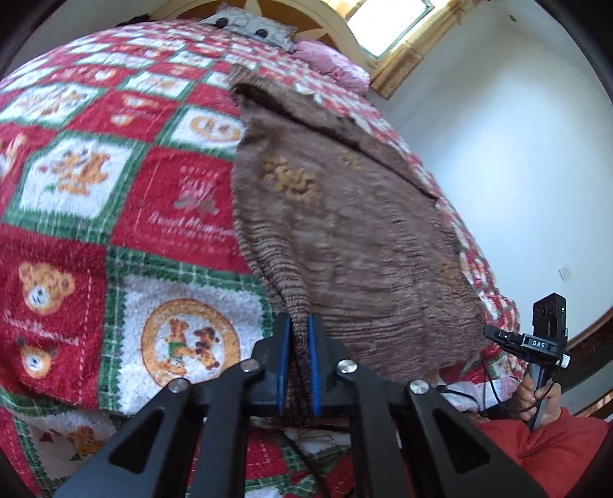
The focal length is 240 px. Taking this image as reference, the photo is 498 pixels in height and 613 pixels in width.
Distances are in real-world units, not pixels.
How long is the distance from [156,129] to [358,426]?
0.707 feet

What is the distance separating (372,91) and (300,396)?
2.285m

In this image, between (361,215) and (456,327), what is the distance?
177mm

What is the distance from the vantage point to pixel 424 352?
166 millimetres

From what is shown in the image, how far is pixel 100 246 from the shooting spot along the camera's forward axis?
8.2cm

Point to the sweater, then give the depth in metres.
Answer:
(345, 238), 0.188 metres

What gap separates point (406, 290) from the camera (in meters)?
0.195

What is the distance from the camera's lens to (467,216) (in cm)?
144.9

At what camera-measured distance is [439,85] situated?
1.535 m

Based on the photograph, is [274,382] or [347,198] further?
[347,198]

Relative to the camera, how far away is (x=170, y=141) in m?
0.141

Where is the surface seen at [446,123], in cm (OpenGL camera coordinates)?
(136.0, 126.3, -156.9)

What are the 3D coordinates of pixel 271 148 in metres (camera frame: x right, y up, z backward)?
(-0.025, 0.100, -0.191)

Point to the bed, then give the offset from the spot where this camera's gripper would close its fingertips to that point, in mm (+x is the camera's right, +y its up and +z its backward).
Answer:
(115, 192), offset (-103, 74, 32)

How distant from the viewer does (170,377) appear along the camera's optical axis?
78 mm

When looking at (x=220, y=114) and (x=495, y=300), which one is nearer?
(x=220, y=114)

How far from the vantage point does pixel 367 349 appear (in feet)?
0.447

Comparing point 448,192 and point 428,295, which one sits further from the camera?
point 448,192

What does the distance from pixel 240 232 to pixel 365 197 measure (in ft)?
0.558
